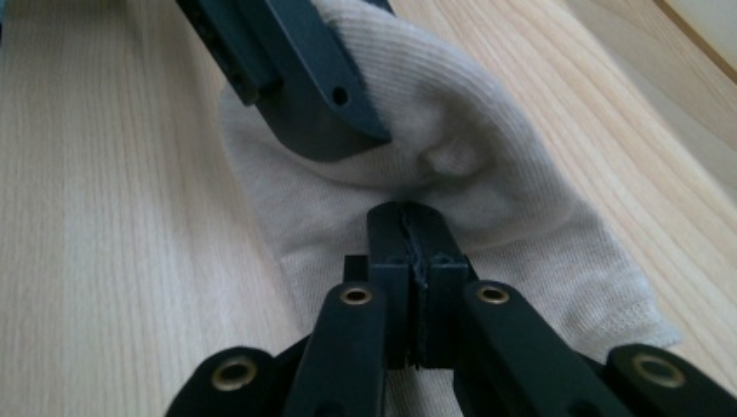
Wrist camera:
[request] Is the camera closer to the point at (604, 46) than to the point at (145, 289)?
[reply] no
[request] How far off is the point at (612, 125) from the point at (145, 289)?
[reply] about 16.9cm
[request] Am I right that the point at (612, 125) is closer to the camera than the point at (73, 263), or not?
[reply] no
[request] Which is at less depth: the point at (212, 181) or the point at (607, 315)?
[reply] the point at (607, 315)
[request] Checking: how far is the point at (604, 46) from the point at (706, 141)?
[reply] about 5.5cm
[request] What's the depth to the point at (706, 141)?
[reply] about 14.0cm
